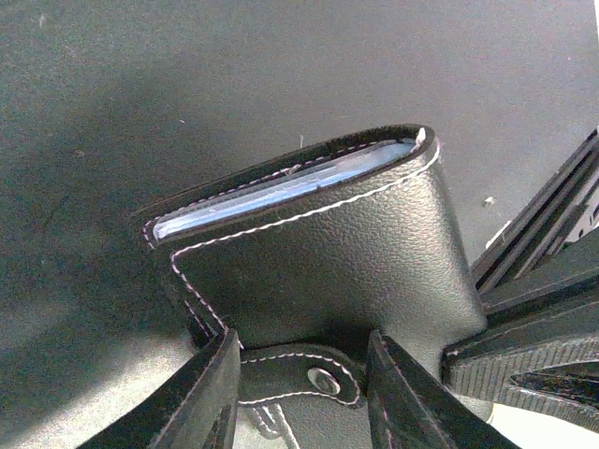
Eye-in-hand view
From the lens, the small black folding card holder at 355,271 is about 8.1cm away.
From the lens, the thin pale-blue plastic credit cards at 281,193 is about 8.0cm away.
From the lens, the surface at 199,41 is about 13.1cm away.
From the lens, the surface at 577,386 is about 10.8cm away.
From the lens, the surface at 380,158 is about 7.6cm away.
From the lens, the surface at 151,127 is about 12.1cm away.
